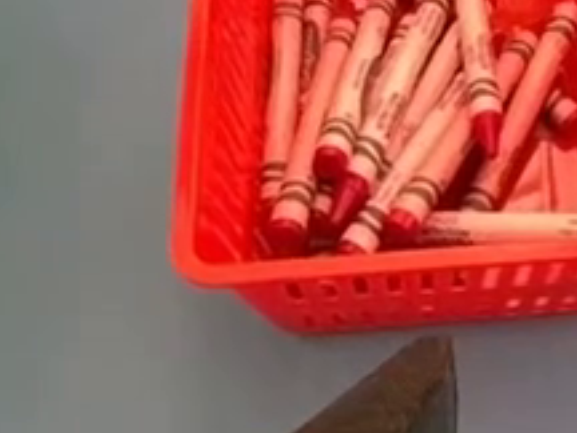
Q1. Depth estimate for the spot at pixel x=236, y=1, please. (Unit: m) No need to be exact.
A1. 0.23 meters

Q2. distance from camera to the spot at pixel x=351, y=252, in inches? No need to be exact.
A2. 8 inches

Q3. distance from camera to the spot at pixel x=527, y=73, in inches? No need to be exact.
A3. 9 inches

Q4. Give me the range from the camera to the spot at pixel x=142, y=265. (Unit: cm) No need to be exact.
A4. 24 centimeters

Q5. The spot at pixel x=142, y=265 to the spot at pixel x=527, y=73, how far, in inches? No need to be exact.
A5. 5 inches

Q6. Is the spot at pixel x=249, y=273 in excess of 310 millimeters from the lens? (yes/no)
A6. No

